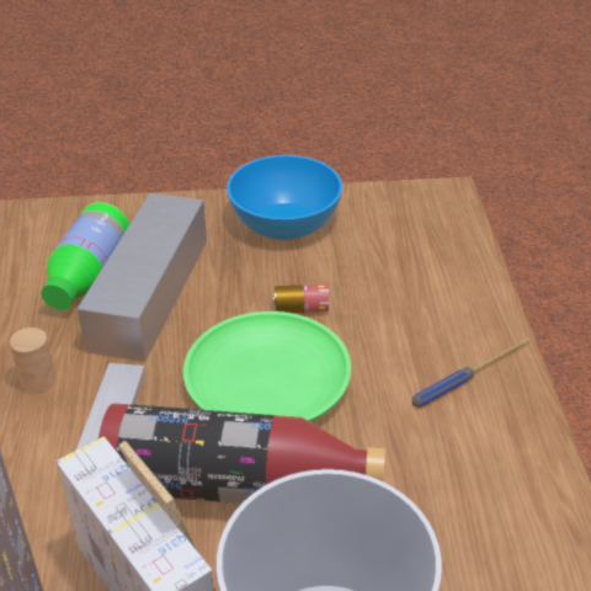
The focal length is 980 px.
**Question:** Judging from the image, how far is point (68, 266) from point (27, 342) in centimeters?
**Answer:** 11.0

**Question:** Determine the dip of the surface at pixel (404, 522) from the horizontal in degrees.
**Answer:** 89

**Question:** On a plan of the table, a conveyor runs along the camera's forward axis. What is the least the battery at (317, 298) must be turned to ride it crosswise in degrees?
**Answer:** 3

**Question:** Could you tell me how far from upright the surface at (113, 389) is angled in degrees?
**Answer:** 90

